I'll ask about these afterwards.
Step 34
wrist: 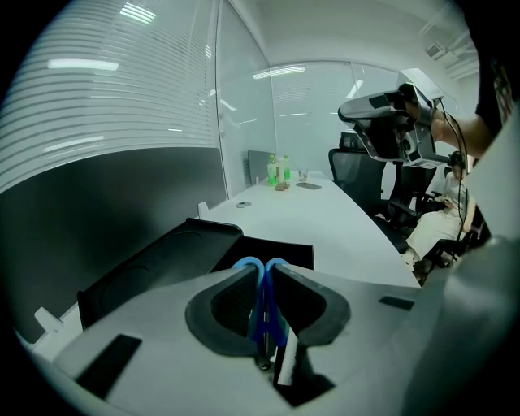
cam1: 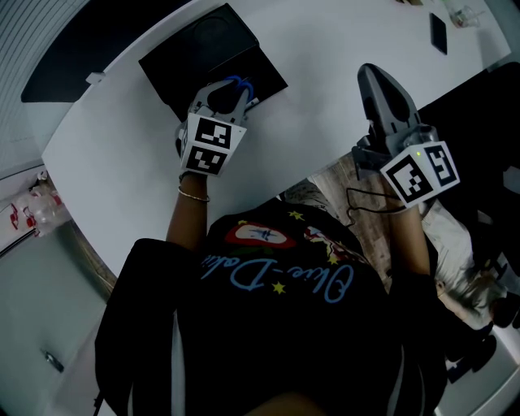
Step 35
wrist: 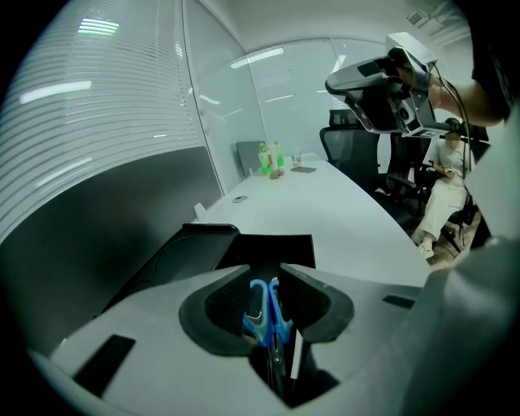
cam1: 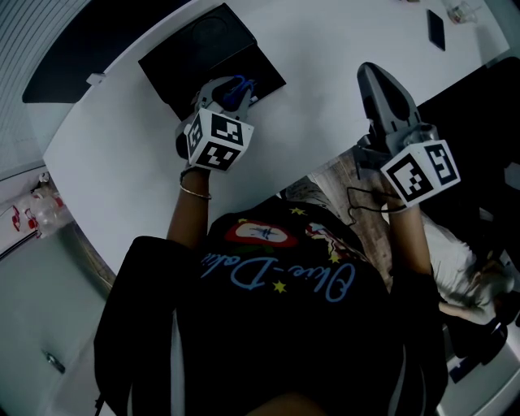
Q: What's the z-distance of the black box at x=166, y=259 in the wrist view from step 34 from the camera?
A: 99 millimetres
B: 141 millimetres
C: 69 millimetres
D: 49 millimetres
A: B: 141 millimetres
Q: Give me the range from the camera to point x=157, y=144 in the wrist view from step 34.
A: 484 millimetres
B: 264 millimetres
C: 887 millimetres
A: B: 264 millimetres
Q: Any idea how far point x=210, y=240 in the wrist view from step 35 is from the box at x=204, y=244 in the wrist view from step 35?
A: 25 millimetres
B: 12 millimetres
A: B: 12 millimetres
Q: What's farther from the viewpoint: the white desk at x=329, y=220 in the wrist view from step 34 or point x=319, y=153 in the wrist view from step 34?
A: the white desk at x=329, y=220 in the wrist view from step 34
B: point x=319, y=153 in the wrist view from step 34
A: B: point x=319, y=153 in the wrist view from step 34
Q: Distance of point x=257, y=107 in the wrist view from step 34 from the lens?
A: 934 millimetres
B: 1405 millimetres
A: A: 934 millimetres
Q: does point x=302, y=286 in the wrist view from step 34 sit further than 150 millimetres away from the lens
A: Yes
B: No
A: B: No
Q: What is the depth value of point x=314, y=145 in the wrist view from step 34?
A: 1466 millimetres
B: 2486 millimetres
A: A: 1466 millimetres
